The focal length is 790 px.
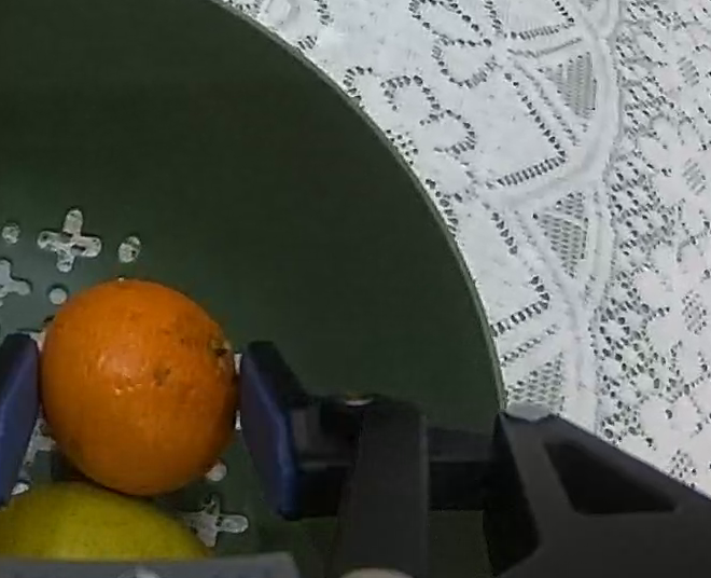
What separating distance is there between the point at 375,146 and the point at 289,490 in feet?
0.248

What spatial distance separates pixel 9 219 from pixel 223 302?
0.061m

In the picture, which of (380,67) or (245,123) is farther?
(380,67)

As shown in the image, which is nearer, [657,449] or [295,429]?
[295,429]

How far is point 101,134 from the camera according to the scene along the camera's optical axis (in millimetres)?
177

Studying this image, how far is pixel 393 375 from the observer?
0.542 ft

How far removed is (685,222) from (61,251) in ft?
0.807

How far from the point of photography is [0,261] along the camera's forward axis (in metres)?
0.196

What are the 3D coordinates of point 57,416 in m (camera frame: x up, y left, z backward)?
(-0.025, 0.054, -0.142)

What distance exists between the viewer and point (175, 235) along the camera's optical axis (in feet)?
0.643

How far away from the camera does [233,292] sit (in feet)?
0.643

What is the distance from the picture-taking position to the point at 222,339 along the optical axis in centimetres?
15.4

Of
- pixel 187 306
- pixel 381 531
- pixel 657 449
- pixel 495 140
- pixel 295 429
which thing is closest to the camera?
pixel 381 531

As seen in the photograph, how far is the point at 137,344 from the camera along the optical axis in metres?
0.141

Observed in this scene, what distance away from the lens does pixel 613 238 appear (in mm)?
294

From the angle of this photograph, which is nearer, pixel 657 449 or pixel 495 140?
pixel 657 449

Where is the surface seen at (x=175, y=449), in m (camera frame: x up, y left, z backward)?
(-0.029, 0.031, -0.142)

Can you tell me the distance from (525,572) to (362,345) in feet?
0.352

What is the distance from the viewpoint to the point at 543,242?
277 millimetres

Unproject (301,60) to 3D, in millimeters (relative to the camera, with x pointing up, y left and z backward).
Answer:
(45, 10, -155)

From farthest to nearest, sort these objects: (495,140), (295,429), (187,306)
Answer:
1. (495,140)
2. (187,306)
3. (295,429)

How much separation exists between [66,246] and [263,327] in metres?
0.058

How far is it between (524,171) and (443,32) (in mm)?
63
